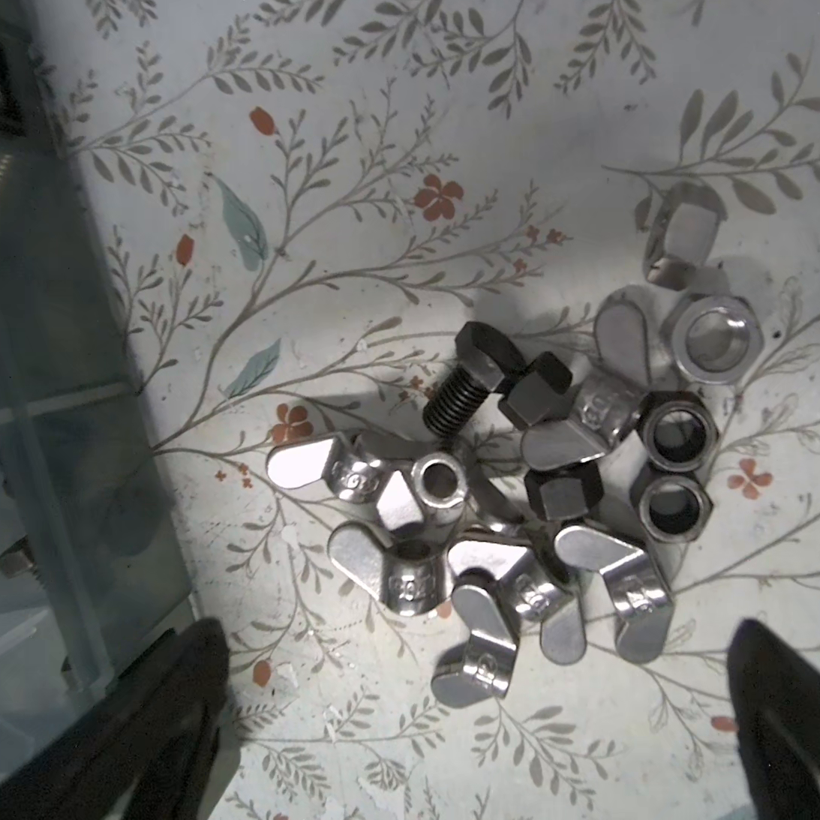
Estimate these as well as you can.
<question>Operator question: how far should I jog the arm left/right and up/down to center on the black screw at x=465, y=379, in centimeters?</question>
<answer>0.3 to the left, 1.4 up</answer>
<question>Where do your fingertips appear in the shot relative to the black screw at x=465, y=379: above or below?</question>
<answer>below</answer>
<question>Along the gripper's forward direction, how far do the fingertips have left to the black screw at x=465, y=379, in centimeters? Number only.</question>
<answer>7.2</answer>
